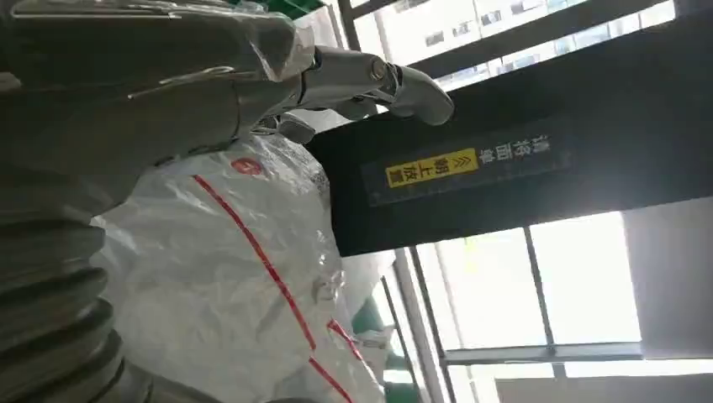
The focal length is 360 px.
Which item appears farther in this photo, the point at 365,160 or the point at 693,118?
the point at 365,160

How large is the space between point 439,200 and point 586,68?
185 millimetres

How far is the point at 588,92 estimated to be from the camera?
0.327m

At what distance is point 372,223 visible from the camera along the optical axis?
1.432 feet

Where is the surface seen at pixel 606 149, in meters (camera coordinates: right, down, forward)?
(0.226, -0.051, 0.331)

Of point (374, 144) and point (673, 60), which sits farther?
point (374, 144)

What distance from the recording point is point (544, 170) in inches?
13.97

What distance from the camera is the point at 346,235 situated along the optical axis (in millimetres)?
452

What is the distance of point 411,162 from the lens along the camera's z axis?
40.2cm

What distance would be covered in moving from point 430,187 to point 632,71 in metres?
0.208

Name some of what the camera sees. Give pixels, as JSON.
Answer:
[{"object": "parcel", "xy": [243, 293]}]

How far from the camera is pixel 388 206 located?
16.68 inches

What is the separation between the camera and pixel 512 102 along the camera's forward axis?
0.352 metres

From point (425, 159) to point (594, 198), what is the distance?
0.550ft

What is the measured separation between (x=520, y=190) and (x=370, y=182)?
16.3cm

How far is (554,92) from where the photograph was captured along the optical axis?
13.26 inches

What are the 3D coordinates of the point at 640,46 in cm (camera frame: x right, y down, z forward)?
(23.8, -13.5, 30.6)
